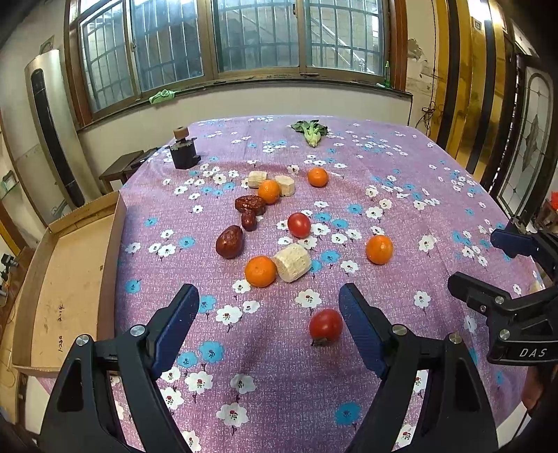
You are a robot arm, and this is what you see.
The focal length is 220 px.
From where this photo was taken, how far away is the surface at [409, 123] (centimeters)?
It's about 118.5 cm away.
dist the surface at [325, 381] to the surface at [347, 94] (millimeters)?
Best guess: 1487 mm.
